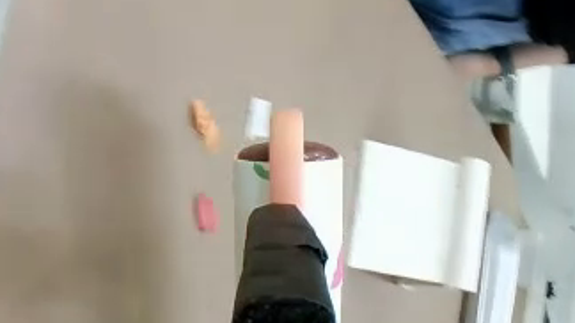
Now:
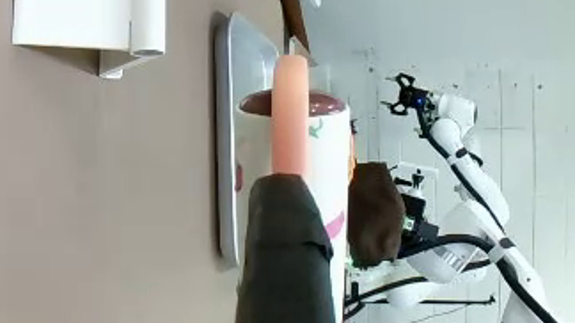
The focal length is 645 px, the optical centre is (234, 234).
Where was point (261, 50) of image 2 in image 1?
[505, 238]
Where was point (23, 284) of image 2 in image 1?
out of view
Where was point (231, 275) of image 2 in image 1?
out of view
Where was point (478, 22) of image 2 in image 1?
out of view
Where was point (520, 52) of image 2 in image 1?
out of view
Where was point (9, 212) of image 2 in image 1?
out of view
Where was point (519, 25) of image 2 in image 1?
out of view
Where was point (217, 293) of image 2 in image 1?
out of view
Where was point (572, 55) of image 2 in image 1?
out of view
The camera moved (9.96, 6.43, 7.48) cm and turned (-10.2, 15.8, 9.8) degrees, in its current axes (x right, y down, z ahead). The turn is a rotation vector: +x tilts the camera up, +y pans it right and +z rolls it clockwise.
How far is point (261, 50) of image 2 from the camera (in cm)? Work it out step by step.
In image 1: (505, 238)
Lens distortion: too large to triangulate
Estimated depth ≈ 103.6 cm
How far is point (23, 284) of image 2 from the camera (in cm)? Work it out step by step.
In image 1: out of view, so can't triangulate
Estimated depth ≈ 44.7 cm
